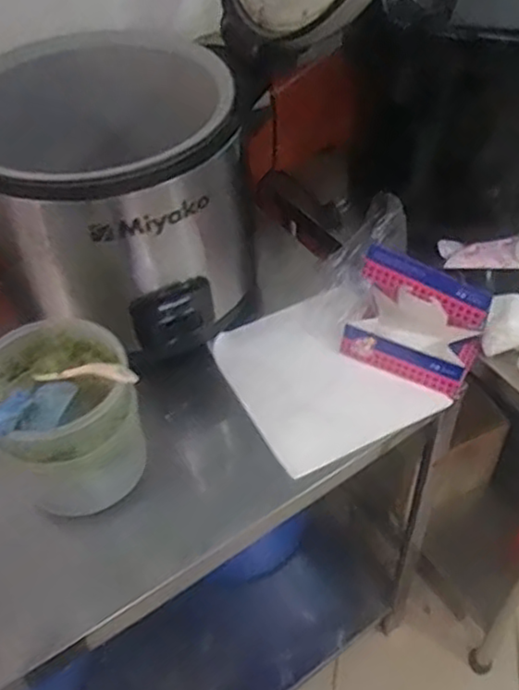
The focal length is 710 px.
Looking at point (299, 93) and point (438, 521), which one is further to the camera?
point (438, 521)

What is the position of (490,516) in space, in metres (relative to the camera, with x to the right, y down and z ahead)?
(0.511, 0.380, 1.516)

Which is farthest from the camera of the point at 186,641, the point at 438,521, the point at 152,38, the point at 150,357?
the point at 438,521

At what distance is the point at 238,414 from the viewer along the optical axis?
3.585 ft

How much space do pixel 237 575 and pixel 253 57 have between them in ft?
3.264

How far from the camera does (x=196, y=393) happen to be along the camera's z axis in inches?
41.16

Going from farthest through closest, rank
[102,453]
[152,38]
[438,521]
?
1. [438,521]
2. [152,38]
3. [102,453]

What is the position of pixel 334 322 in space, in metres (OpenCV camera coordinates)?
(0.109, -0.031, 1.012)

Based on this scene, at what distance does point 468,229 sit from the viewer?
1.101 m

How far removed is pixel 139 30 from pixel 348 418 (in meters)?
0.699

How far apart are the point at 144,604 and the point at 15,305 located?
58.3cm

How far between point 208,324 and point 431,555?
0.895 meters

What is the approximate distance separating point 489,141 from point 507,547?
35.43 inches

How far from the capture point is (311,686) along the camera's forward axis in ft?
4.759

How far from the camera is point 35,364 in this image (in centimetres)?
84.2

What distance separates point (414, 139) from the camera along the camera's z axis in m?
1.078

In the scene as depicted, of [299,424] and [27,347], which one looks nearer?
[27,347]

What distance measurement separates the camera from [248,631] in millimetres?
1401

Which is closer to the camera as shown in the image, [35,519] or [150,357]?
[35,519]

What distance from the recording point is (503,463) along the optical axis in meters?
1.509

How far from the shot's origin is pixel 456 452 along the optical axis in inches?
60.12

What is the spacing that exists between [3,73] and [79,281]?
0.283 meters

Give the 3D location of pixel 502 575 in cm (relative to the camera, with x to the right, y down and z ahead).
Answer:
(53.3, 50.7, 149.6)
